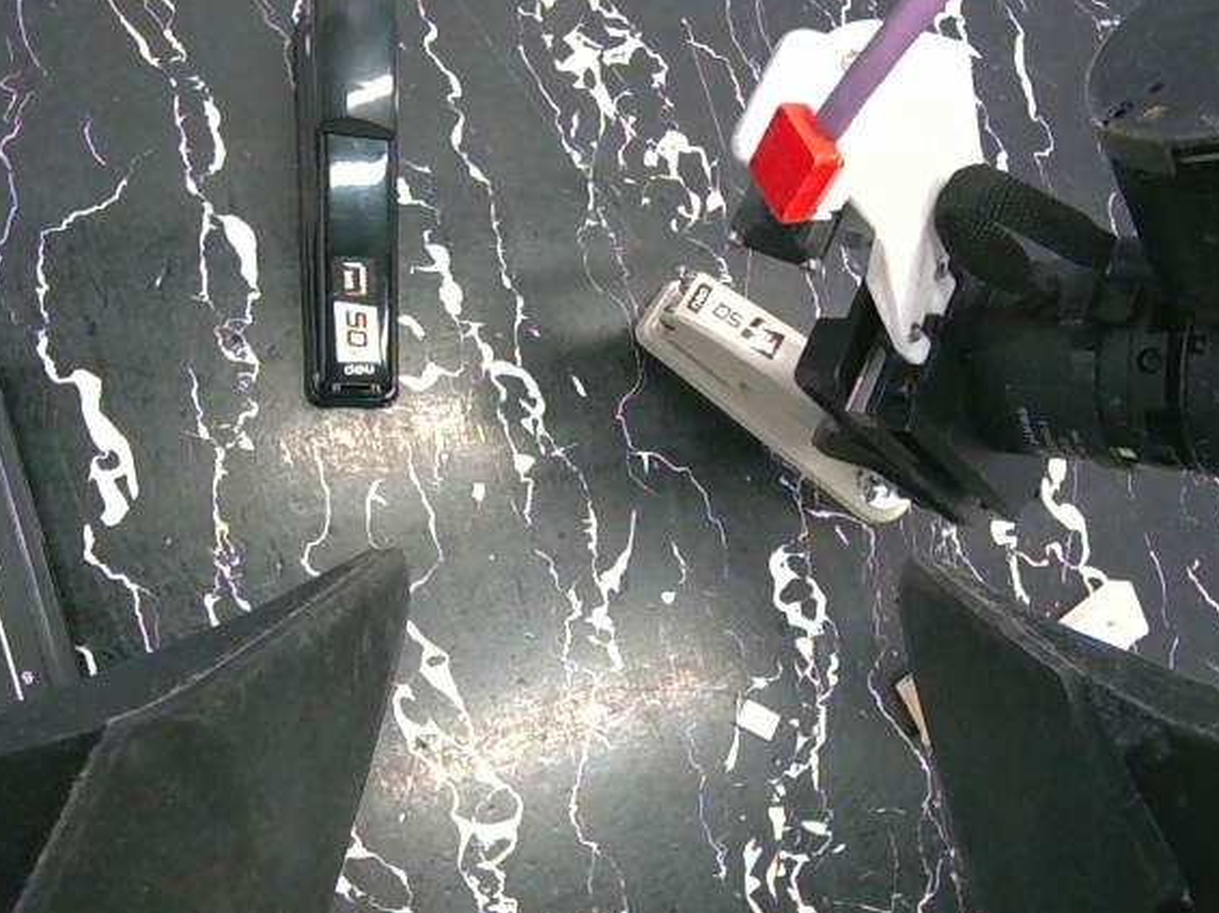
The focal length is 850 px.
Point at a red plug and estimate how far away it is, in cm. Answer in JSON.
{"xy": [795, 162], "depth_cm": 17.6}
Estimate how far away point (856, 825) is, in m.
0.38
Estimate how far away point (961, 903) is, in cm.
40.3
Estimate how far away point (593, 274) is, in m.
0.35
